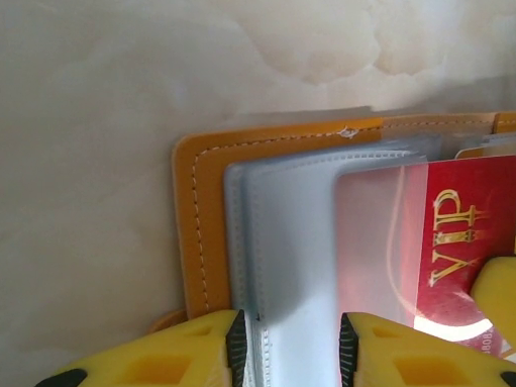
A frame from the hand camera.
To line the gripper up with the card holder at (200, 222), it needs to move 0.020 m to the left.
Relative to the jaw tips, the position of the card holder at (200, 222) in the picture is higher.
